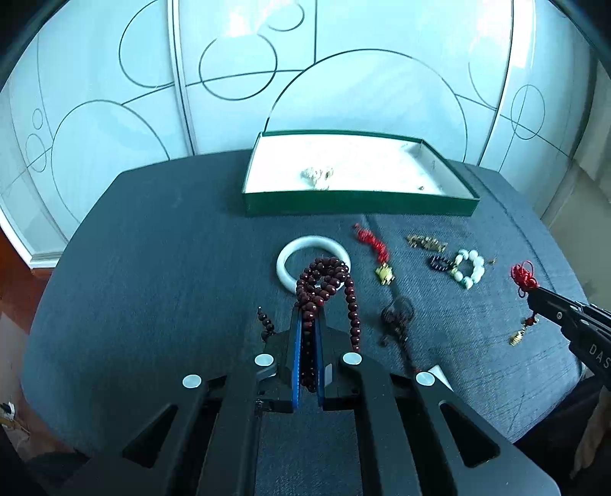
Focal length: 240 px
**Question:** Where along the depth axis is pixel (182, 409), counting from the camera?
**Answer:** 0.046 metres

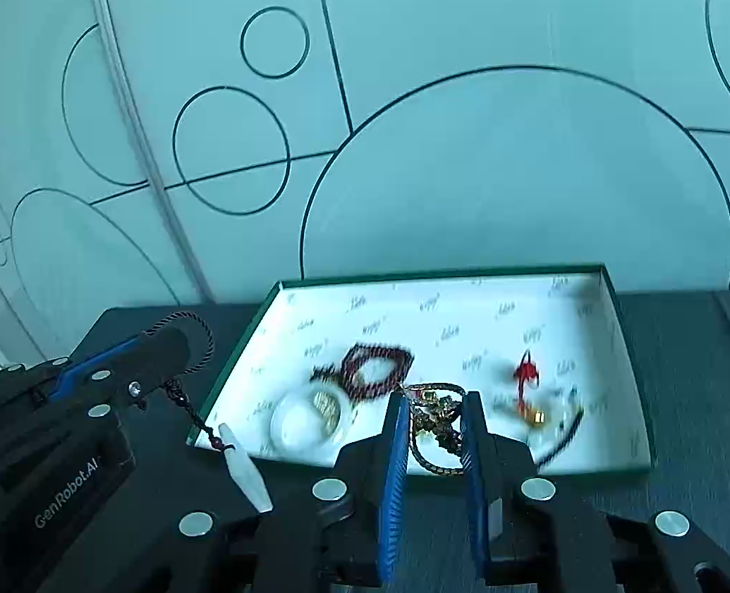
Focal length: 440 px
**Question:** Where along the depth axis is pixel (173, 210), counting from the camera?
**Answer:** 0.504 metres

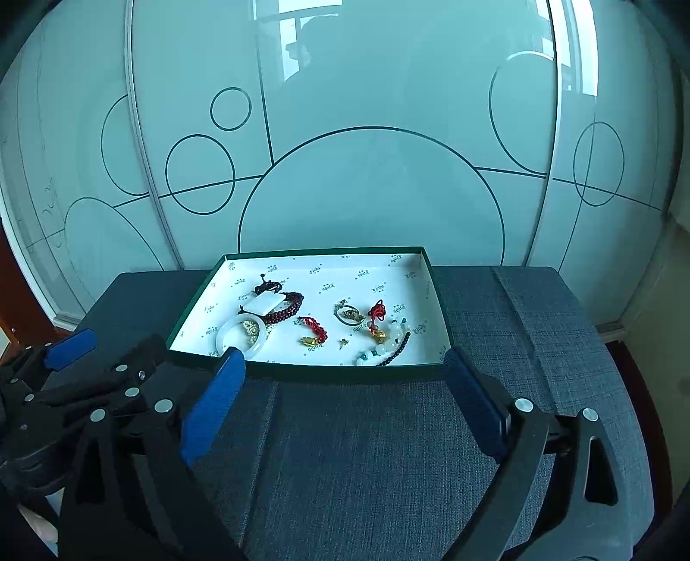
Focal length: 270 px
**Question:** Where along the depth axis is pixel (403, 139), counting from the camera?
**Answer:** 0.336 metres

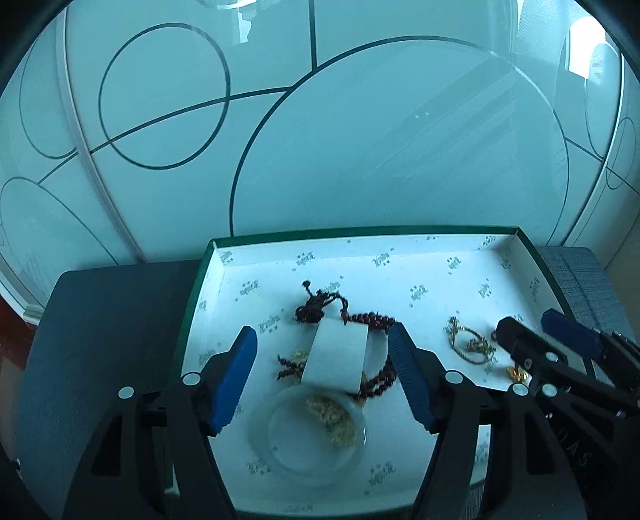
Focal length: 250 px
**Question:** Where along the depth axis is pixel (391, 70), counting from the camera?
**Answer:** 0.143 metres

